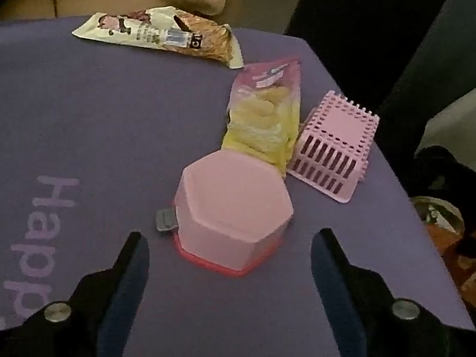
**Which side of the yellow-pink snack packet at (267, 116) needs a block so the printed wrapper can't slide sideways into it, right or left, from the camera's view? Answer in JSON.**
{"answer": "left"}

**Does nudging the yellow-pink snack packet at (267, 116) on its left side, as the camera sees it, move it farther or closer, relative to the printed wrapper? Answer in JSON.**
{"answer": "farther"}

**If you pan a magnifier upward starting at the photo's bottom edge, which of the printed wrapper or the yellow-pink snack packet at (267, 116) does it pass over first? Answer in JSON.**
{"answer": "the yellow-pink snack packet"}

**Sweeping upward from the bottom border of the picture, would the printed wrapper be reached before the yellow-pink snack packet at (267, 116)? Answer in JSON.**
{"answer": "no"}

